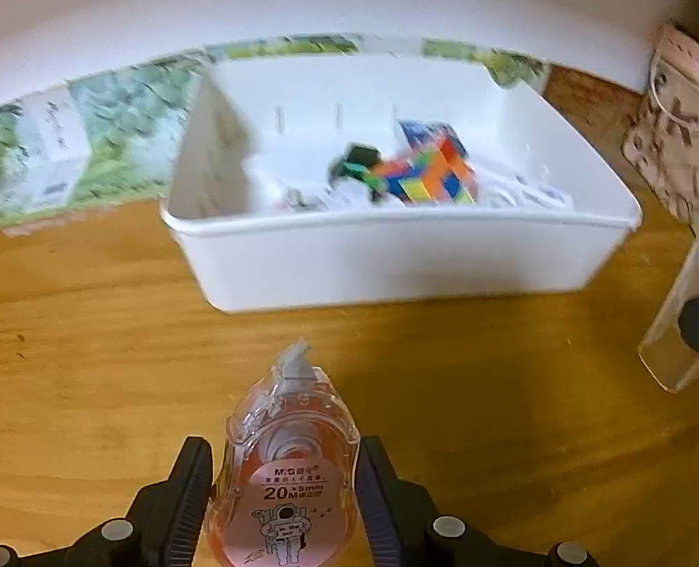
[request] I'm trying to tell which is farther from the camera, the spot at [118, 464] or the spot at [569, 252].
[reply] The spot at [569, 252].
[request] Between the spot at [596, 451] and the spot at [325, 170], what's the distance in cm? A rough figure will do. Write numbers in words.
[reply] Thirty-one centimetres.
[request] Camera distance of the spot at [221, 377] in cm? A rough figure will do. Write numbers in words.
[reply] Twenty-four centimetres.
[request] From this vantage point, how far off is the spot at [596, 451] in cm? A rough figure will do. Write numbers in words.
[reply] Twenty-two centimetres.
